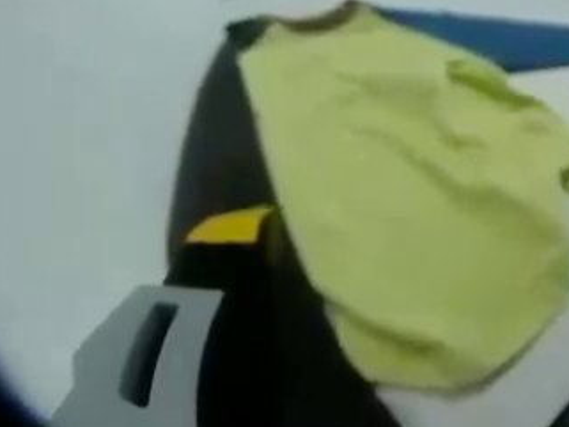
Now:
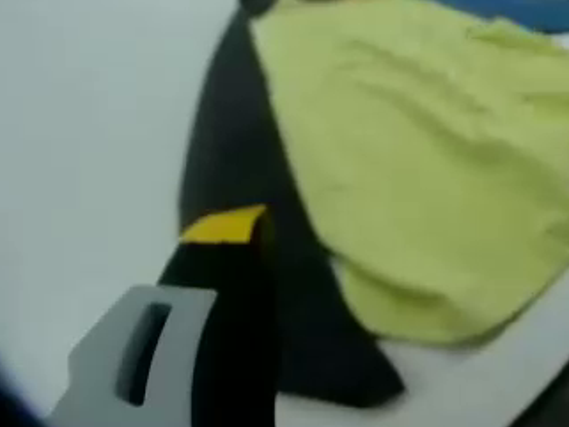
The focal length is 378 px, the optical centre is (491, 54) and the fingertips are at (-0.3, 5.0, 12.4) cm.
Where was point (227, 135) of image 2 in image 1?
[216, 173]
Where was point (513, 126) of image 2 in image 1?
[502, 166]
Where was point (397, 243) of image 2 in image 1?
[392, 290]
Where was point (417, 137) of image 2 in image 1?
[407, 177]
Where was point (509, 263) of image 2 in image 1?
[504, 306]
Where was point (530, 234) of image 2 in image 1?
[524, 277]
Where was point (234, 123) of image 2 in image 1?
[223, 161]
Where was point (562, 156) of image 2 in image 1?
[553, 195]
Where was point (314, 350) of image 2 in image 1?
[313, 397]
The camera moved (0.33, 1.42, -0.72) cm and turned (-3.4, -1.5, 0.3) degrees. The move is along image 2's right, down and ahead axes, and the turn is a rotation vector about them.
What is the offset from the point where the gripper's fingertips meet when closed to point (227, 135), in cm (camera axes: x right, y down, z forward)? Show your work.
Same point in image 1: (216, 173)
Lens distortion: too large to triangulate
Depth by eye ≈ 22.2 cm
Right of the camera ≈ -19.3 cm
Down from the camera ≈ 5.9 cm
From the fingertips = (right, down, depth) - fingertips = (-19.3, 5.9, 22.2) - (-0.3, 5.0, 12.4) = (-19.0, 0.9, 9.8) cm
Between the fingers? no
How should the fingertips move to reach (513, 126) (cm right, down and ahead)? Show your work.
Same point in image 1: (502, 166)
Lens distortion: too large to triangulate
Depth by eye ≈ 32.1 cm
Right of the camera = (x - centre x) * depth / focal length = (513 - 491) * 32.1 / 378 = 1.9 cm
Down from the camera = (y - centre y) * depth / focal length = (126 - 54) * 32.1 / 378 = 6.1 cm
From the fingertips = (right, down, depth) - fingertips = (1.9, 6.1, 32.1) - (-0.3, 5.0, 12.4) = (2.2, 1.1, 19.7) cm
Between the fingers? no
